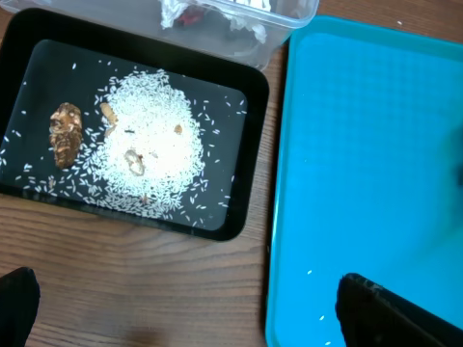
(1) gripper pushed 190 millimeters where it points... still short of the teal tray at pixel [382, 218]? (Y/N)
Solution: Y
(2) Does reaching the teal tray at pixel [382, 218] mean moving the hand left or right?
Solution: To center on the teal tray at pixel [382, 218], the arm must translate right.
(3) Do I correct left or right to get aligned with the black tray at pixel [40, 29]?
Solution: The side of the gripper that the black tray at pixel [40, 29] is on is the left.
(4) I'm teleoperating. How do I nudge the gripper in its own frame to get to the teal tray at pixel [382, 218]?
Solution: The fingertips will meet the teal tray at pixel [382, 218] after a gripper-frame move of 227 millimeters right, 135 millimeters down and 236 millimeters forward.
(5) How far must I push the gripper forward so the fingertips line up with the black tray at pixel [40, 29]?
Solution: The approach-axis offset between the TCP and the black tray at pixel [40, 29] is 290 millimeters.
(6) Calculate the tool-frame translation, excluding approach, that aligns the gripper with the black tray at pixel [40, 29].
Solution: The sideways and vertical offset from the gripper's axis to the black tray at pixel [40, 29] is 157 millimeters left and 65 millimeters up.
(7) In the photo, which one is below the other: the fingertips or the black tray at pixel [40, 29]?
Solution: The fingertips appear below the black tray at pixel [40, 29] in the photo.
